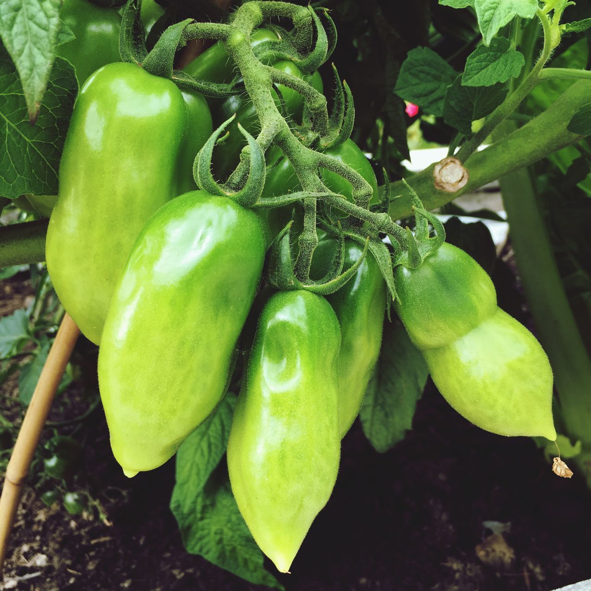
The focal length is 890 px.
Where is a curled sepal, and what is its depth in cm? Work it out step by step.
Position in the image: (287, 273)
Edges: (267, 261), (351, 278)
Apparent size = √((351 − 267)² + (278 − 261)²) = 86 px
True size ≈ 2.9 cm
Distance = focal length × true size ÷ apparent size = 890 × 2.9 ÷ 86 = 30.0 cm
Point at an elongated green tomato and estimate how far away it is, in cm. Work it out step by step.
Position in the image: (177, 323)
Edges: (127, 474), (219, 198)
Apparent size = √((219 − 127)² + (474 − 198)²) = 291 px
True size ≈ 9.2 cm
Distance = focal length × true size ÷ apparent size = 890 × 9.2 ÷ 291 = 28.1 cm
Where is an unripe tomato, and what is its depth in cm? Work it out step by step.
Position in the image: (286, 423)
Edges: (277, 567), (301, 293)
Apparent size = √((301 − 277)² + (567 − 293)²) = 275 px
True size ≈ 8.9 cm
Distance = focal length × true size ÷ apparent size = 890 × 8.9 ÷ 275 = 28.8 cm
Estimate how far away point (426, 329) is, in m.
0.313
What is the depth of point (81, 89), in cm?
31.2
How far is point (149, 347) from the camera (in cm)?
27.5
